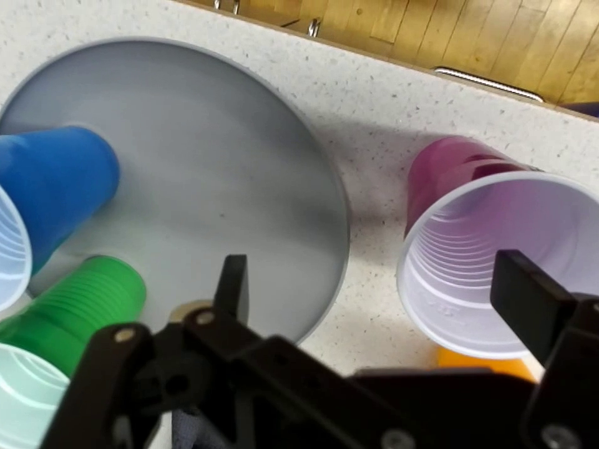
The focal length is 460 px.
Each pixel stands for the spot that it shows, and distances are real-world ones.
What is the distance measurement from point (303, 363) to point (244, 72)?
221mm

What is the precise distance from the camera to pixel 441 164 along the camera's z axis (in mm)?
242

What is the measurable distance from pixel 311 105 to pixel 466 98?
0.309 feet

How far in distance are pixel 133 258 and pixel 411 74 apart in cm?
24.0

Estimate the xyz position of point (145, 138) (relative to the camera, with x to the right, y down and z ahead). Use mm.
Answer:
(-105, -59, 306)

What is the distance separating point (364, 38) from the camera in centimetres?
106.1

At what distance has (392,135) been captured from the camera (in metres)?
0.293

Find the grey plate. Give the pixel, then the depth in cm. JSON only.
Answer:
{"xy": [219, 144], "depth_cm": 30.2}

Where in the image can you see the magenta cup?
(446, 164)

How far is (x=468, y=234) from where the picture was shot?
29.5cm

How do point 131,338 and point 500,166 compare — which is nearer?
point 131,338

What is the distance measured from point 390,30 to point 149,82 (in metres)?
0.893

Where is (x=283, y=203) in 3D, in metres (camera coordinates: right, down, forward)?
(-0.011, -0.015, 0.315)

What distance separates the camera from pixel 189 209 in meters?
0.327

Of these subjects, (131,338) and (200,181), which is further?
(200,181)

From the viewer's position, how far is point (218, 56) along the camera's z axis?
26.7cm

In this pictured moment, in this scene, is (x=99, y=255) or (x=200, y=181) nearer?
(x=200, y=181)

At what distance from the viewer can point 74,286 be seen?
12.03 inches

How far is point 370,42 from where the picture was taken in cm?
106.4
